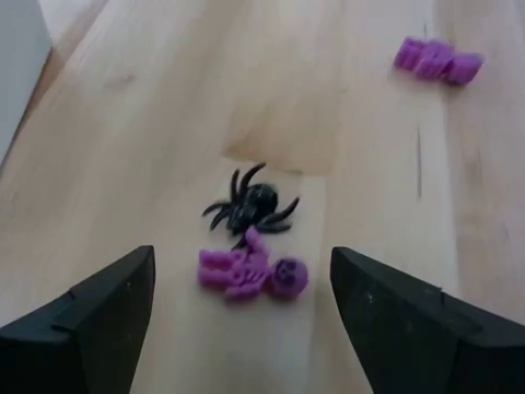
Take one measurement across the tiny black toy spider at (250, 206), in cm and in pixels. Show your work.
Physical size: about 2.4 cm
Edges: (230, 191), (283, 231)
Size in pixels = sqrt((283 - 230)^2 + (231 - 191)^2) = 66 px
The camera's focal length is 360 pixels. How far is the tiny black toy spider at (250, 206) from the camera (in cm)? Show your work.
Distance from the camera = focal length * physical size / size in pixels = 360 * 2.4 / 66 = 13.1 cm
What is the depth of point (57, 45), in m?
0.179
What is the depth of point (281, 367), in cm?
10.4
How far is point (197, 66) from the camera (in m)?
0.170
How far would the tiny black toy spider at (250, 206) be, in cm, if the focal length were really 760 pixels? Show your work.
Distance from the camera = focal length * physical size / size in pixels = 760 * 2.4 / 66 = 27.6 cm
